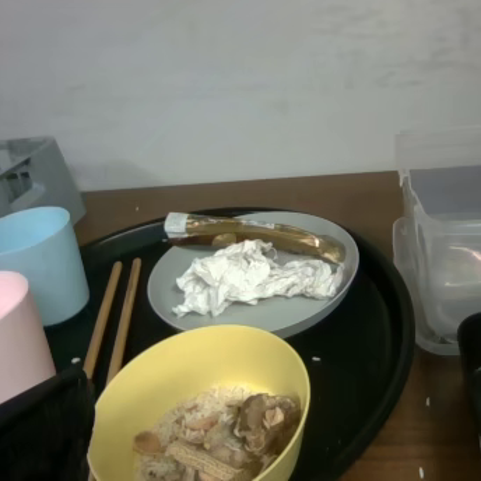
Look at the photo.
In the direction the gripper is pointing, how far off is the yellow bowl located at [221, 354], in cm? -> 16.2 centimeters more.
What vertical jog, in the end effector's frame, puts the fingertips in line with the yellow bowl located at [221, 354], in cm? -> The up/down move of the end effector in its own frame that lines it up with the yellow bowl located at [221, 354] is 12.5 centimeters down.
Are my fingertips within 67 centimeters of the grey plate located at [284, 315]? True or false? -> True
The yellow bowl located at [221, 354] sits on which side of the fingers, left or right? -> Left, no doubt.
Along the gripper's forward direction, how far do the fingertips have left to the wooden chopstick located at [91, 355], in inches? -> Around 8.0 inches forward.
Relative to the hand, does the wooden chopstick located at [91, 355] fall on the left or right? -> Confirmed: left.
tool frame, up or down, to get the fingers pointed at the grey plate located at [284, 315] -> To aim directly at the grey plate located at [284, 315], the end effector must shift, in its own frame, down.
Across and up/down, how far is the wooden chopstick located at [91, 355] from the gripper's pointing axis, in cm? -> The gripper should go 16.8 centimeters left and 16.3 centimeters down.
